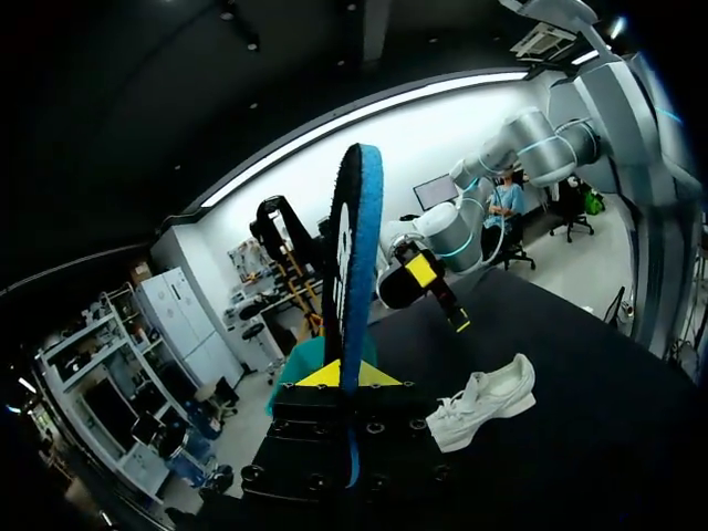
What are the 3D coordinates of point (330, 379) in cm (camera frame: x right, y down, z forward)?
(-1.0, 4.8, 9.5)

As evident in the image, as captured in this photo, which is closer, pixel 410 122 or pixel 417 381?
pixel 417 381

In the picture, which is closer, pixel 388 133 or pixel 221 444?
pixel 221 444

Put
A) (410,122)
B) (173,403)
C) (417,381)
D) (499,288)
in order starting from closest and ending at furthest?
(417,381)
(499,288)
(173,403)
(410,122)

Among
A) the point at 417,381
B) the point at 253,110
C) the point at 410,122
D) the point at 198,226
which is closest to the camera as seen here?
the point at 417,381

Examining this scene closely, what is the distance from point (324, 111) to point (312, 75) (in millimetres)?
595

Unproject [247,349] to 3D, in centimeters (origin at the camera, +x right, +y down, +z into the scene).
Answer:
(-151.4, 112.2, 300.8)

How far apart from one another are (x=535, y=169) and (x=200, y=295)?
375.1 cm

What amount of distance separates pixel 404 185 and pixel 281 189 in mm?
1752

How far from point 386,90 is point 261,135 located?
177.3 cm

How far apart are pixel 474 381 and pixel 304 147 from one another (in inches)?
134.83

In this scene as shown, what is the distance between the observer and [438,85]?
2312 millimetres

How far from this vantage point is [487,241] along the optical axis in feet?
7.071

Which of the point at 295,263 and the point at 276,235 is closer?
the point at 276,235

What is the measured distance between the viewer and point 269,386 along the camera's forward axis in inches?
97.80

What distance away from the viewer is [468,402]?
34.1cm

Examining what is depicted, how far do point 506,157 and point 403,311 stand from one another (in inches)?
30.87

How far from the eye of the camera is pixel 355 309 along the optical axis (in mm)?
73

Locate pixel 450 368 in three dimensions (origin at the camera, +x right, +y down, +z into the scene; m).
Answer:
(0.277, 0.274, 0.575)

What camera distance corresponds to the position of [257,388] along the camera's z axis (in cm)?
254.2

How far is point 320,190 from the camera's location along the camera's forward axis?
3.116 m

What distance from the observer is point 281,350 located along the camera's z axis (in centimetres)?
321.1

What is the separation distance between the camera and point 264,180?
10.279 feet
